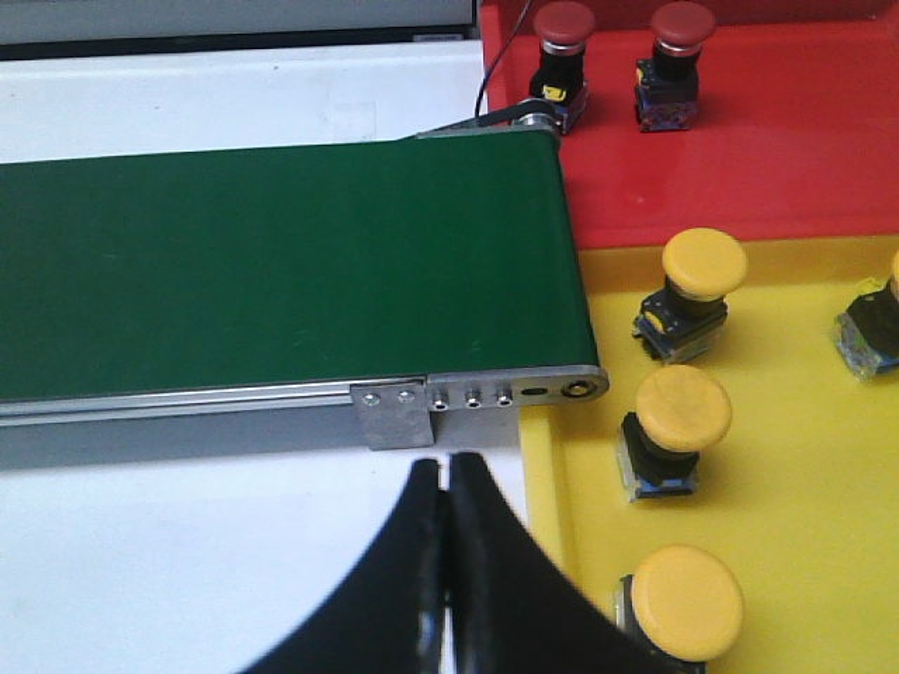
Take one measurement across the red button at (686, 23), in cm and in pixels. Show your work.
Physical size ≈ 3.7 cm
Opposite edges: (651, 23), (715, 23)
Size in pixels = 715 - 651 = 64 px
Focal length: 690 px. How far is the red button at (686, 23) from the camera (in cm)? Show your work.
Distance = focal length × physical size / size in pixels = 690 × 3.7 / 64 = 39.9 cm
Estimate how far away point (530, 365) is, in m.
0.302
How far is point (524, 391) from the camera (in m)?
0.308
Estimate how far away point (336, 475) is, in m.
0.353
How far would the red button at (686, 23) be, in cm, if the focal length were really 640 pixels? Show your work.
Distance = focal length × physical size / size in pixels = 640 × 3.7 / 64 = 37.0 cm
